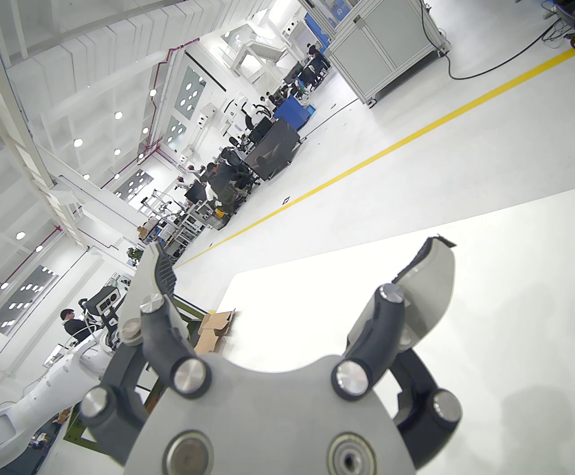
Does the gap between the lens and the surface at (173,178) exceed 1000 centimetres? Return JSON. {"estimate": false}
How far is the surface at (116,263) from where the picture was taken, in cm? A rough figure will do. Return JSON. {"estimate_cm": 569}
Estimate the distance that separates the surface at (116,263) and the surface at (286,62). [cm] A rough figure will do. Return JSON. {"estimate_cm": 726}
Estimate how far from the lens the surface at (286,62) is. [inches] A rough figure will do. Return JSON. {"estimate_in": 230}
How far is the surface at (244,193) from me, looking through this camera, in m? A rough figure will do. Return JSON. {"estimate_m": 4.45}
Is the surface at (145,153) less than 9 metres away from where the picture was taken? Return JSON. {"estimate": true}
